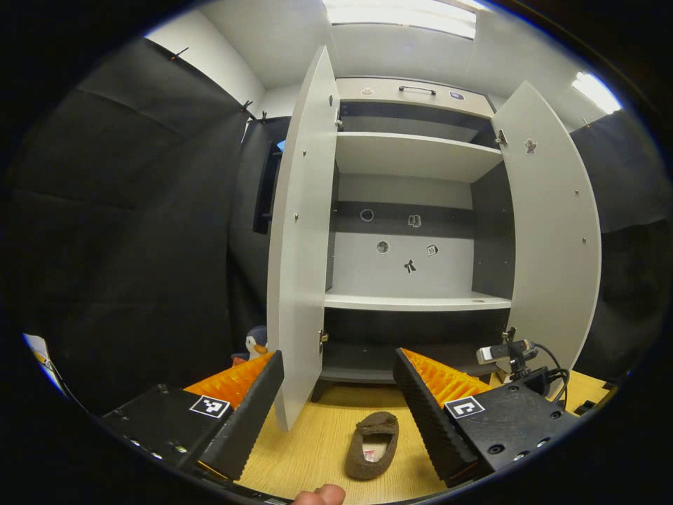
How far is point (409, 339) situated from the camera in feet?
2.034

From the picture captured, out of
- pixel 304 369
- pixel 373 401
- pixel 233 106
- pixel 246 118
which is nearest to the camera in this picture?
pixel 304 369

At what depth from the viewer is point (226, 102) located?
0.700 meters

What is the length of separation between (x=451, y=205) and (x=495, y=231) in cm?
21.9

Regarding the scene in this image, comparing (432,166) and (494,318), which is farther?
(432,166)

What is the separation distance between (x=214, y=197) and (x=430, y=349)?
944 millimetres

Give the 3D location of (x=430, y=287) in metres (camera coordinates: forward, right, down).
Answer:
(0.696, 0.316, 0.135)

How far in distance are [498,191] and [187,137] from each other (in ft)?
3.415

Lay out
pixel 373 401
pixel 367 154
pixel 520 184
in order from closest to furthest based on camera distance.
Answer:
pixel 520 184 → pixel 373 401 → pixel 367 154

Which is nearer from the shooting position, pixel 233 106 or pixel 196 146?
pixel 196 146

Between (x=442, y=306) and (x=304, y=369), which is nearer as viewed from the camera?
(x=304, y=369)

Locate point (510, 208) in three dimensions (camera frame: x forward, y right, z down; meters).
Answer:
(0.430, 0.434, -0.128)

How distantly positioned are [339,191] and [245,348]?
0.808 meters

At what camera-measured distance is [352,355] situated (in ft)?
1.677

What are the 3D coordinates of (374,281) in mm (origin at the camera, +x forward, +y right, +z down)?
(720, 123, 108)

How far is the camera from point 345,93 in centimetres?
49.4

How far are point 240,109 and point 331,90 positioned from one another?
734mm

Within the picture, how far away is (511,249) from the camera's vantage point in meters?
0.428

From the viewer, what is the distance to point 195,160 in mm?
642

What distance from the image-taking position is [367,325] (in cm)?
65.1

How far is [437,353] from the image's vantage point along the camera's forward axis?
0.508 meters

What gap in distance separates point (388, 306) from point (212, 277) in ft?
2.140

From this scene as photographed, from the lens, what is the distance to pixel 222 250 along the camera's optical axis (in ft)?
2.615
